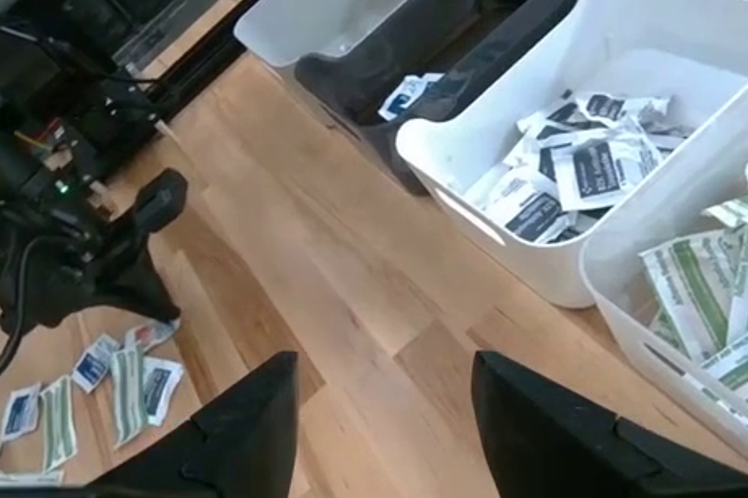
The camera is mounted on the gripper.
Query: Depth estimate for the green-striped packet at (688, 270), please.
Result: 23.7 centimetres
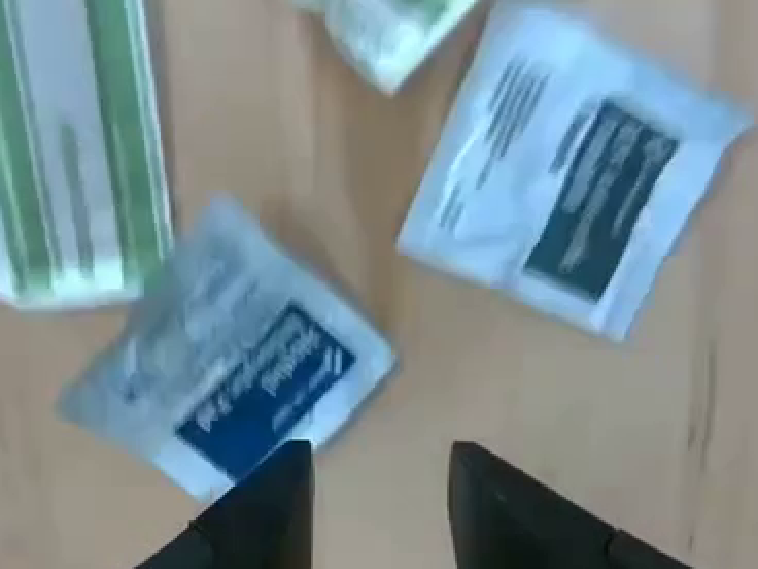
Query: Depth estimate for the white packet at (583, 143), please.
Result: 13.7 centimetres
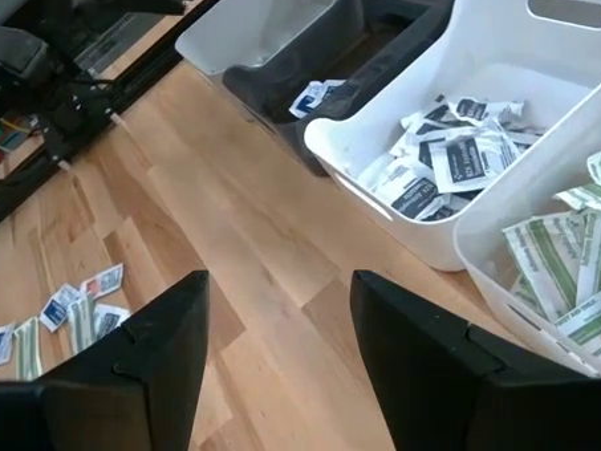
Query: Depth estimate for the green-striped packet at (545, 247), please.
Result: 23.8 centimetres
